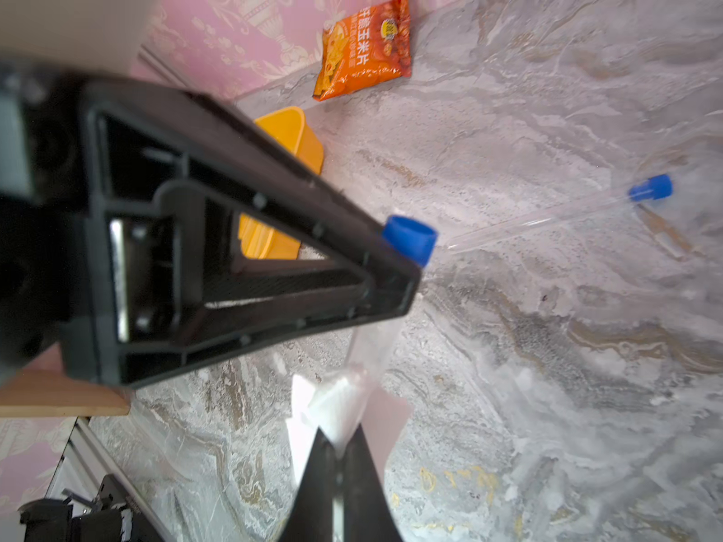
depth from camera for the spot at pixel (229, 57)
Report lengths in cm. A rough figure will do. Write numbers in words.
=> sixty-one centimetres
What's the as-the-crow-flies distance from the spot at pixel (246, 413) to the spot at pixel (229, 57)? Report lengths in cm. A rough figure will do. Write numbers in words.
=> sixty-five centimetres
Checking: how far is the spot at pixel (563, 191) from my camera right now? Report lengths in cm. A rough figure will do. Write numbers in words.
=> twenty-eight centimetres
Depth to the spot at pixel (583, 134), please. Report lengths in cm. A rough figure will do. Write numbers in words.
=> twenty-nine centimetres
